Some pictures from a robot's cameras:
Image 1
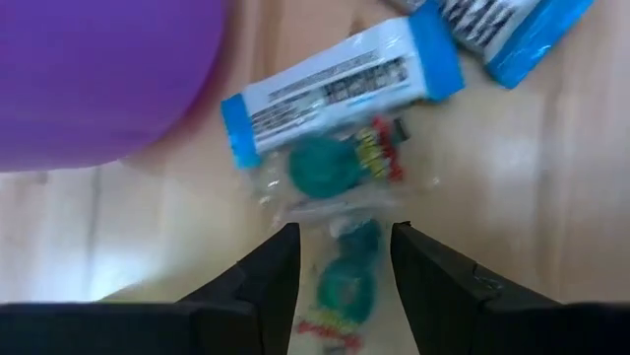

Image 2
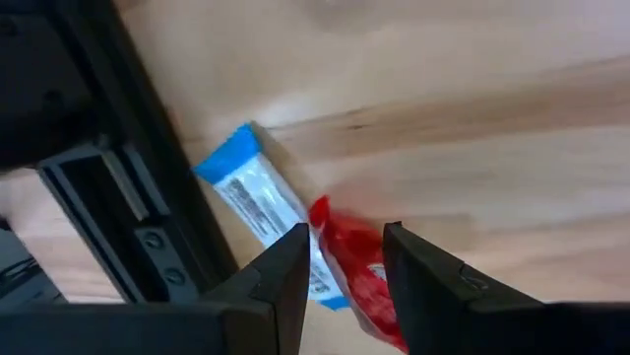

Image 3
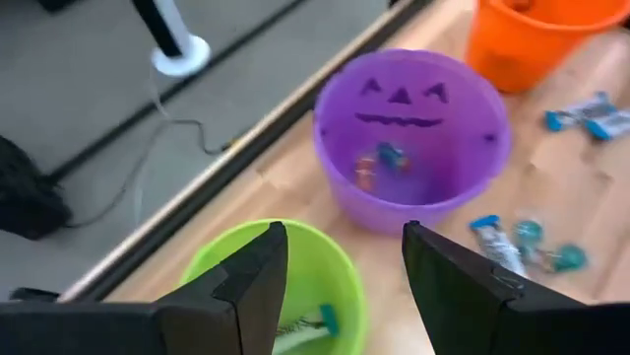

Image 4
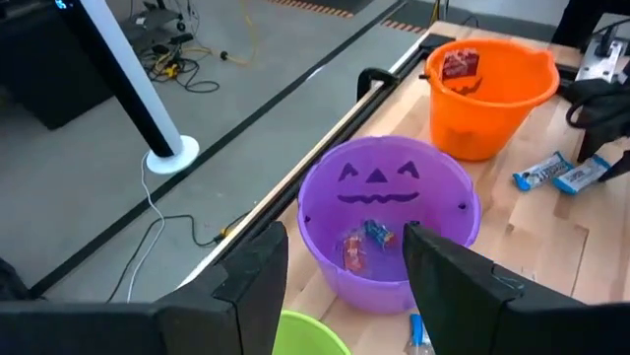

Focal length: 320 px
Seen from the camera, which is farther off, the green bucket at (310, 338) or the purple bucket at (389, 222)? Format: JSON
{"value": "purple bucket"}

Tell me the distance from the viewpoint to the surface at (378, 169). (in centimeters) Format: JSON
{"value_cm": 39.8}

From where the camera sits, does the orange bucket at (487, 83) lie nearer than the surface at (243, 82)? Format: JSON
{"value": true}

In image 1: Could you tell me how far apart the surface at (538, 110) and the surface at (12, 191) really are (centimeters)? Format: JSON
{"value_cm": 28.6}

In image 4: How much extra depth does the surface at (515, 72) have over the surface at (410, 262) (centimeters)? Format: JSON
{"value_cm": 37.5}

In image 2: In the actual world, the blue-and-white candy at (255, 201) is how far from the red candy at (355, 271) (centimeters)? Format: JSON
{"value_cm": 5.2}

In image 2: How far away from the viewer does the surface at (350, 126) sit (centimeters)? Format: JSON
{"value_cm": 11.7}

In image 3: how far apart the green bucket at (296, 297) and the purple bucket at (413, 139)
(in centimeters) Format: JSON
{"value_cm": 23.9}

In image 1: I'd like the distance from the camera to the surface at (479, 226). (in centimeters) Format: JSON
{"value_cm": 11.4}

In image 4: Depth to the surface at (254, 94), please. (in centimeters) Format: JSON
{"value_cm": 213.6}

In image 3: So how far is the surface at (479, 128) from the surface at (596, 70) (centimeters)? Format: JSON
{"value_cm": 31.4}

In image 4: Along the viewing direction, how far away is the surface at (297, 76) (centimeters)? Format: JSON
{"value_cm": 221.3}

